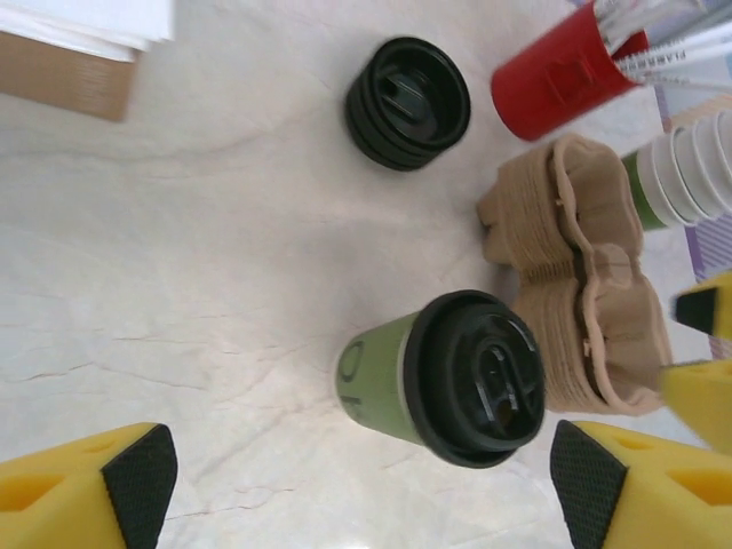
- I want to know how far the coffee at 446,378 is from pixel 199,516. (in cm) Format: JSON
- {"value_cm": 16.0}
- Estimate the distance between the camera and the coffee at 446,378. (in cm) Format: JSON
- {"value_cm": 20.2}
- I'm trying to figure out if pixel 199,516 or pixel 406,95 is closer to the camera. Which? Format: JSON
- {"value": "pixel 199,516"}
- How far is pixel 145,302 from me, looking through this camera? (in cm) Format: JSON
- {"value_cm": 25.4}
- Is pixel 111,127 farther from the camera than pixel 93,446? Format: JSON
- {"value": true}
